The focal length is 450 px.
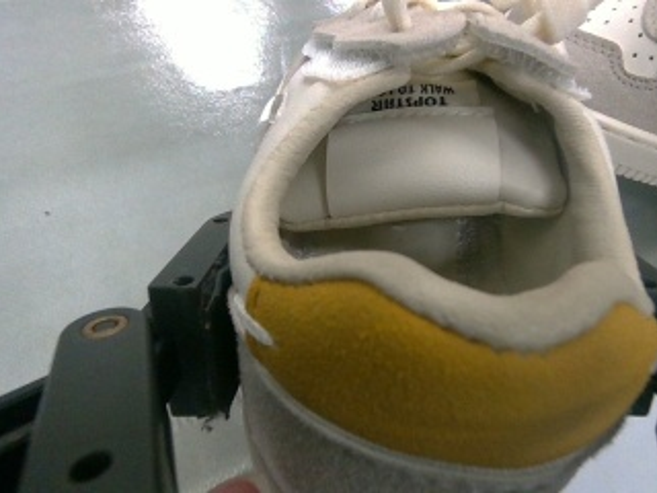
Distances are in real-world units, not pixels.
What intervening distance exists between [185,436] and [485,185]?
9.9 cm

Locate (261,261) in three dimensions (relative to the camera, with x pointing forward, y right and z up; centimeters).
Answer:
(6.5, -0.9, -0.2)

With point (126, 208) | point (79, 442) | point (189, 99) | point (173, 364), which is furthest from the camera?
point (189, 99)

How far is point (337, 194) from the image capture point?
8.0cm

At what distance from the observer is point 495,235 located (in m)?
0.086

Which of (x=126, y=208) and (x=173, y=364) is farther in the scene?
(x=126, y=208)

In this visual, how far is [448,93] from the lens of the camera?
0.270 ft

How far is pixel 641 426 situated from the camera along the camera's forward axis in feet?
0.409

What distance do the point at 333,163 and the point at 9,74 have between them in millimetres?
186

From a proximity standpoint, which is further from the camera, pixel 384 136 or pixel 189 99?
pixel 189 99

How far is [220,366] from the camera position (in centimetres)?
7.9

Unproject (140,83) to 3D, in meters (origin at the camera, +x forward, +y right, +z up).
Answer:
(0.197, -0.080, 0.070)

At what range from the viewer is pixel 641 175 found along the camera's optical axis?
5.63 inches

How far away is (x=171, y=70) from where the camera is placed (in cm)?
20.3

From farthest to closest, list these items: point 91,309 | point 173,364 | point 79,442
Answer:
point 91,309, point 173,364, point 79,442

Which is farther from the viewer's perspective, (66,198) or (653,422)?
(66,198)

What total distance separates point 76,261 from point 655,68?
0.666 ft

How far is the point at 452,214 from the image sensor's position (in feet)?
0.271

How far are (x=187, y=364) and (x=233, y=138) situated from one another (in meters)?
0.123

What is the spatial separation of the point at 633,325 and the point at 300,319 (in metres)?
0.044

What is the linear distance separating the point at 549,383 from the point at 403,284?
0.020 metres

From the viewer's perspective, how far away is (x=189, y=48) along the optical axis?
212 mm

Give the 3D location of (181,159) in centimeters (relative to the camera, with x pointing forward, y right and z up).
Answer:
(17.5, -5.6, 3.3)
